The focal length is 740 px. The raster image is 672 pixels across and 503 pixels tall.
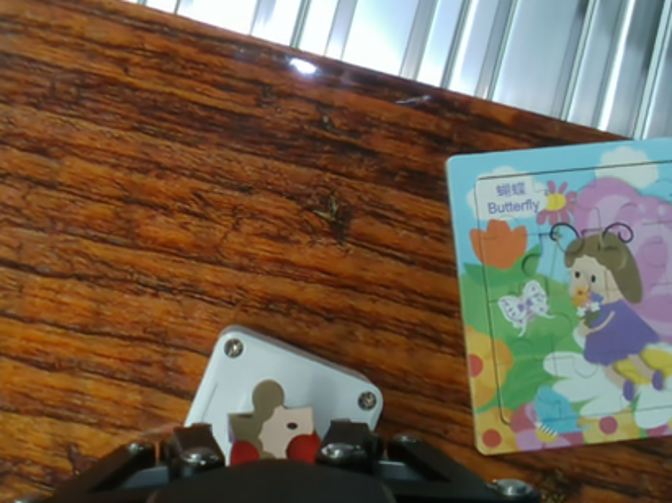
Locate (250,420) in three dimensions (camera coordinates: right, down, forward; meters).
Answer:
(-0.030, 0.060, 0.262)

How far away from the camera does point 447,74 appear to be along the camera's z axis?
38.1cm

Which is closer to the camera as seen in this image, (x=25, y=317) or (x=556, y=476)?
(x=25, y=317)

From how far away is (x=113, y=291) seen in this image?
353 mm

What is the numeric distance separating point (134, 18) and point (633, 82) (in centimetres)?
25.7

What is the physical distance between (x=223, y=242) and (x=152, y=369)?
0.232 feet

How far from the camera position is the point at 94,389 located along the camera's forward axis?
0.351m

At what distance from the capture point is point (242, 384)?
293mm

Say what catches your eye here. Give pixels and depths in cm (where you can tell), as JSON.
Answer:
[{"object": "puzzle", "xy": [605, 289], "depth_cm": 38.1}, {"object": "grey box", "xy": [252, 371]}, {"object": "table", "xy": [82, 237], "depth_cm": 35.3}]

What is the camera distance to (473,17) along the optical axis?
38.4cm

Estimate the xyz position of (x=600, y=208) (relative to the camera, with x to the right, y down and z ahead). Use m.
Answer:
(0.132, -0.022, 0.381)

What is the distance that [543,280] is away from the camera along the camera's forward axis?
37.8 cm

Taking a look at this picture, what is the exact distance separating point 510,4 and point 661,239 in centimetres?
14.2

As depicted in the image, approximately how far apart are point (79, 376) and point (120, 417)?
2.8 cm

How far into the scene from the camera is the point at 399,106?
0.375 m

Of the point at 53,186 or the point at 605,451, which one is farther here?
the point at 605,451

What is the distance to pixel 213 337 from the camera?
35.9 cm
